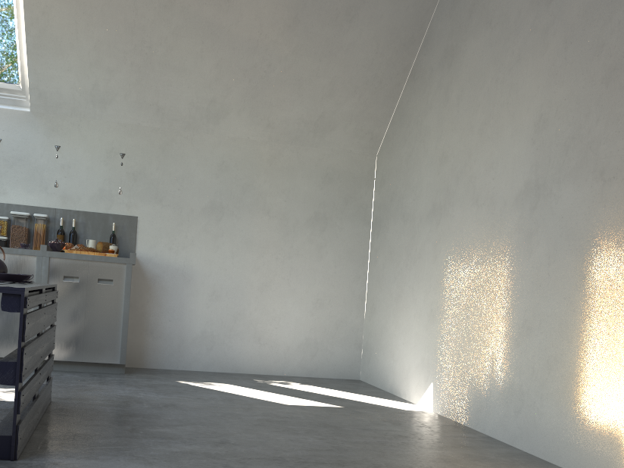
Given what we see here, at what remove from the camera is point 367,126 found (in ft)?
22.5

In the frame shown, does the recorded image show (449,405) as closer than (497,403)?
No

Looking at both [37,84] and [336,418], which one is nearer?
[336,418]

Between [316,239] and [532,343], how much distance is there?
120 inches

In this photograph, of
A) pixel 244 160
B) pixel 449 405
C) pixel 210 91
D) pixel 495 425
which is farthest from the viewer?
pixel 244 160

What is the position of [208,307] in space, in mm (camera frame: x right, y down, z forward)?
(-1038, 735, 6518)

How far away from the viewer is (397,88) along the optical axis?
6.61 meters

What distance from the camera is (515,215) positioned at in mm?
4543

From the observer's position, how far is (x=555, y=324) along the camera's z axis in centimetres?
400

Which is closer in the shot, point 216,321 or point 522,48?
point 522,48

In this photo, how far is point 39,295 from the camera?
3.30m

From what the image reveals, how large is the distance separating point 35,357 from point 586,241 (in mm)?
3082

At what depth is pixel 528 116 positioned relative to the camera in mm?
4544

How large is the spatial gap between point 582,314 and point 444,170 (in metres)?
2.08

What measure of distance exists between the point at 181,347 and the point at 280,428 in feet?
8.38

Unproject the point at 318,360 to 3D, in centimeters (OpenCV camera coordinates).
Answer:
(5, 131, 680)

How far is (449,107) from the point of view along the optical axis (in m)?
5.64

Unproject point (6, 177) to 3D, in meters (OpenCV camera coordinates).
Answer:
(-2.85, -0.53, 6.07)

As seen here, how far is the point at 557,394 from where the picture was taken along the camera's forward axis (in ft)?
12.8

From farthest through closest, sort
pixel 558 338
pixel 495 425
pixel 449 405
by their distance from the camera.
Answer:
pixel 449 405 → pixel 495 425 → pixel 558 338

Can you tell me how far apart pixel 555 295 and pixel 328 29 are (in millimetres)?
3239

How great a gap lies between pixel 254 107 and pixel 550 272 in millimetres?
3427

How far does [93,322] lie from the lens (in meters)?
5.68
